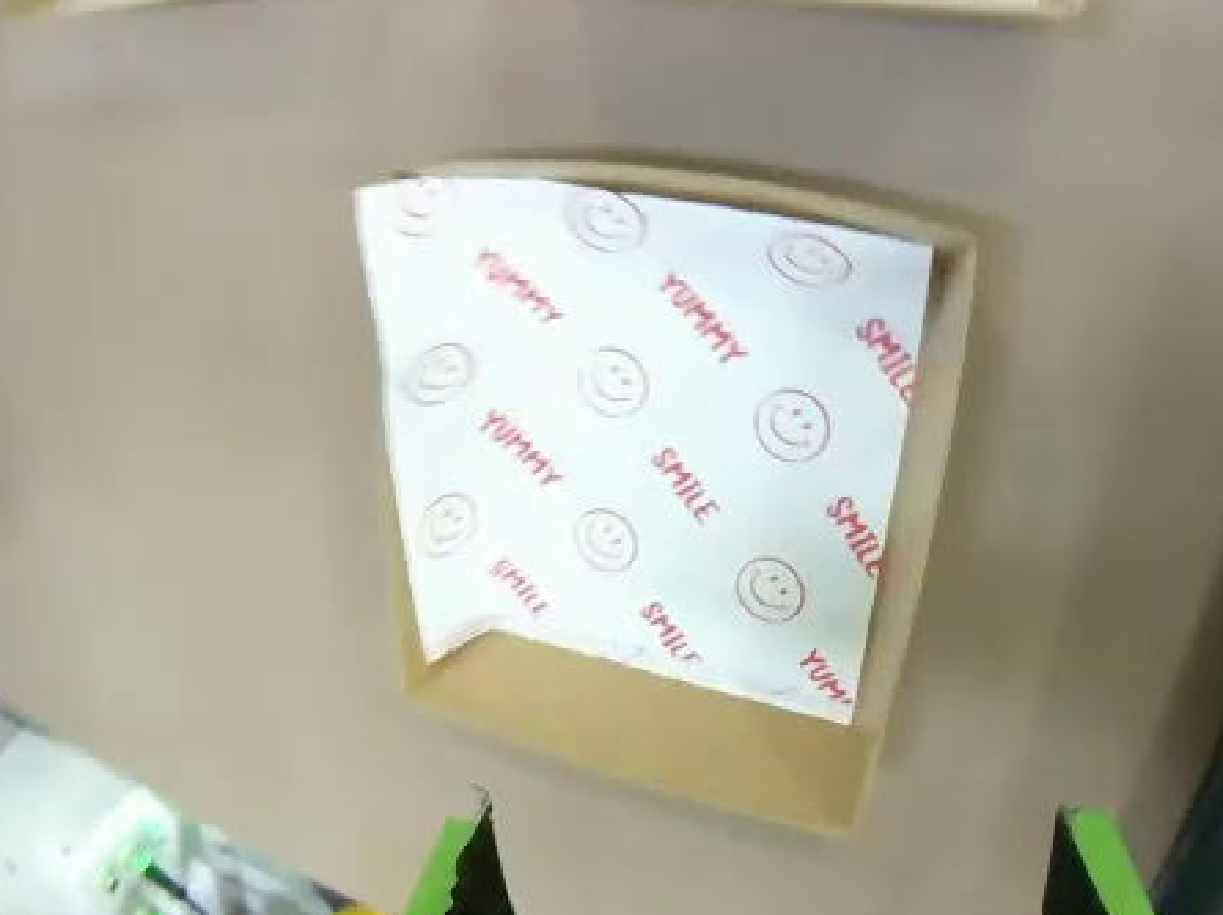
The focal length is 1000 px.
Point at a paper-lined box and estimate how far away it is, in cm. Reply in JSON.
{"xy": [930, 430], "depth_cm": 22.1}
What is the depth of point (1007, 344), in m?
0.210
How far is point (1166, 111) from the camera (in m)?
0.180
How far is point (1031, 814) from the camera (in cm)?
25.5
